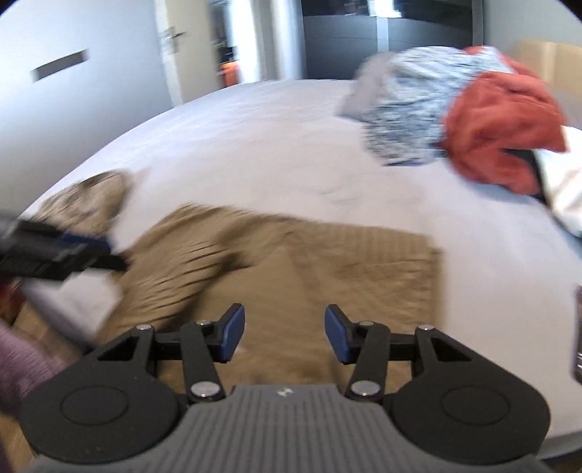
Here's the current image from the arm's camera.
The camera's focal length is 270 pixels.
From this vantage point, how far off is the spot at pixel <135, 167> (mm)?
=> Approximately 619 millimetres
Distance from the spot at pixel <486, 188> to the spot at pixel <473, 226> (mm)?
=> Approximately 158 millimetres
What's the camera depth reading for the spot at pixel <486, 188> (mm)?
=> Approximately 425 millimetres
which is deeper the spot at pixel <215, 218> or the spot at pixel <266, 88>
=> The spot at pixel <266, 88>
I'd like the distance from the camera to the spot at pixel <84, 152>. Give it in mm.
=> Approximately 1397 millimetres
